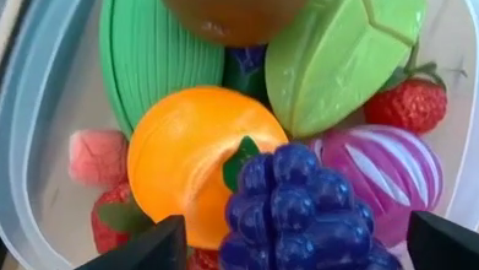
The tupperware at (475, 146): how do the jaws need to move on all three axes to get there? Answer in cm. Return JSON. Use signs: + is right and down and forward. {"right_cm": 6, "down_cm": -1, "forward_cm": 3}
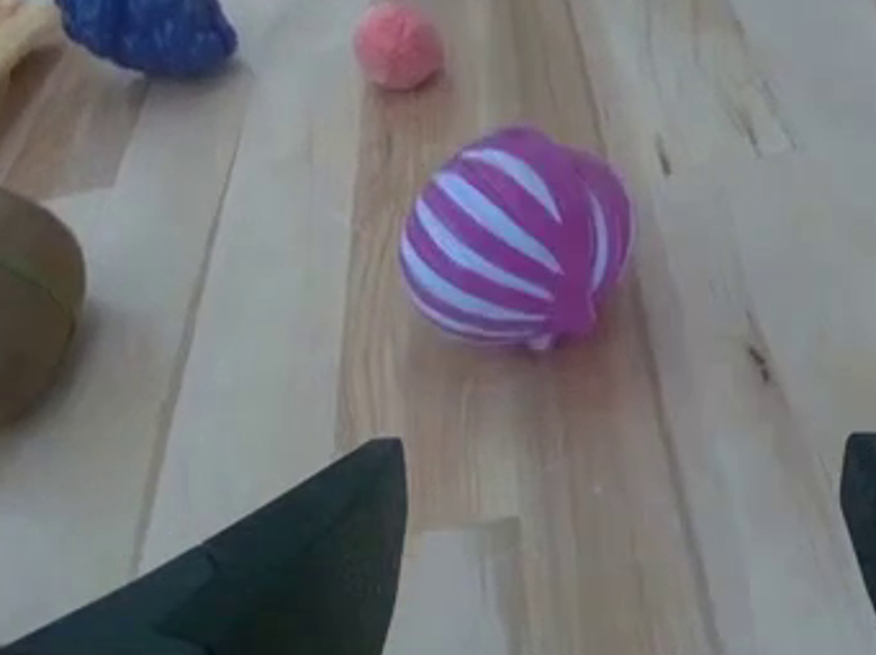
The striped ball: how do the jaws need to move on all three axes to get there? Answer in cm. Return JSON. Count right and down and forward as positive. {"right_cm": -2, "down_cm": -1, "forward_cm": 7}
